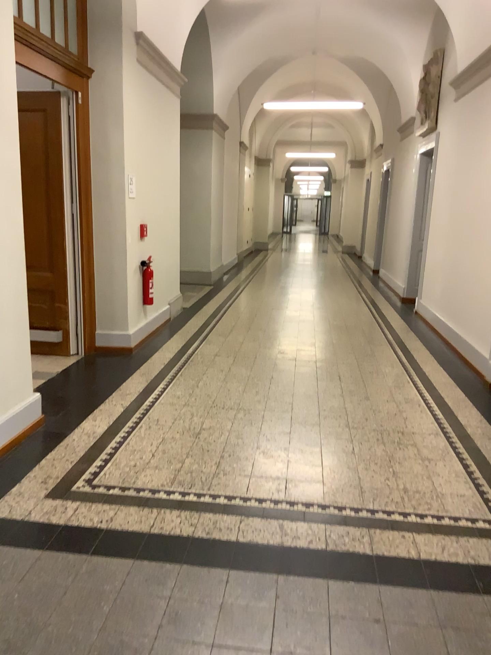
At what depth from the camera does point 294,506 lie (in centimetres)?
273

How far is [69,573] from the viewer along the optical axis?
7.19 feet

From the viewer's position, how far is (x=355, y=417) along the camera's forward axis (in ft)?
12.9

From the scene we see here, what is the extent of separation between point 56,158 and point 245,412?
2.93 meters

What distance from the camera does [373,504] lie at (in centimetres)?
278

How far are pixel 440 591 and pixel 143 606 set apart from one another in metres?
1.16

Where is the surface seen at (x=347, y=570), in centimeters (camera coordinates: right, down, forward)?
(43, 104, 226)

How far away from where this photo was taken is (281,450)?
335cm

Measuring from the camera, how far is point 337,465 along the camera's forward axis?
3.18 m

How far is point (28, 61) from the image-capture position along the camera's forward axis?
12.8ft

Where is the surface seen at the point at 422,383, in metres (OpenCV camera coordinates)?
(1.53, 0.55, 4.68)

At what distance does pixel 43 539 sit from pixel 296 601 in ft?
3.72

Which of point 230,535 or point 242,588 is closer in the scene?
point 242,588

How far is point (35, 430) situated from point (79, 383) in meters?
0.91

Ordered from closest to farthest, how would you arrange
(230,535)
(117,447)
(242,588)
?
(242,588) < (230,535) < (117,447)

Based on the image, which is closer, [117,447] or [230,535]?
[230,535]

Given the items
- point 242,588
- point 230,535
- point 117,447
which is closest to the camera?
point 242,588

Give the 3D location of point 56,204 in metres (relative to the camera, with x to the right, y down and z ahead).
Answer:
(-1.72, -1.06, 4.98)

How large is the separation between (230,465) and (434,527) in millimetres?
1141

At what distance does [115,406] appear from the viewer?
13.0 ft

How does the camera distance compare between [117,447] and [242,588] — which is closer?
[242,588]

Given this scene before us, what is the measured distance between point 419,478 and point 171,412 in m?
1.74

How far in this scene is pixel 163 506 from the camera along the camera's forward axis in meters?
2.69
